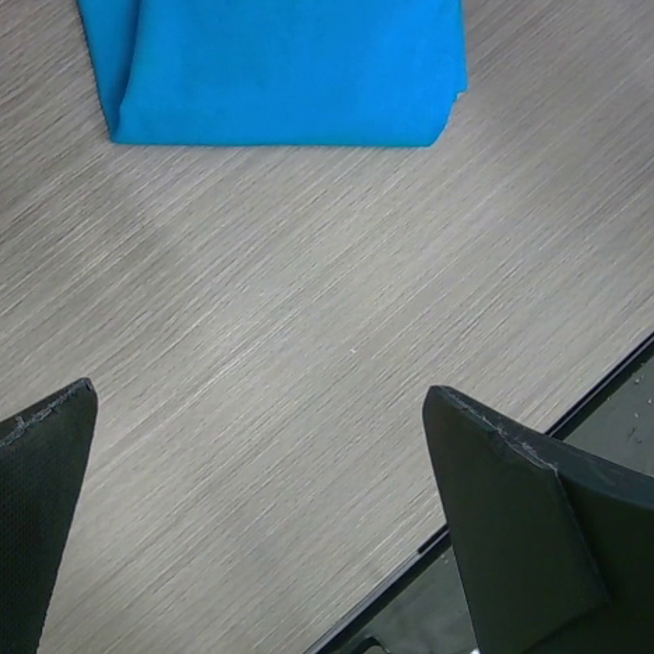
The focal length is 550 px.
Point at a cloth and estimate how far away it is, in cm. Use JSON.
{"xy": [201, 64], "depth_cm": 30.3}
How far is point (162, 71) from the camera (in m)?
0.296
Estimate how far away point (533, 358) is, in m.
0.439
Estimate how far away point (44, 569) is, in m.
0.113
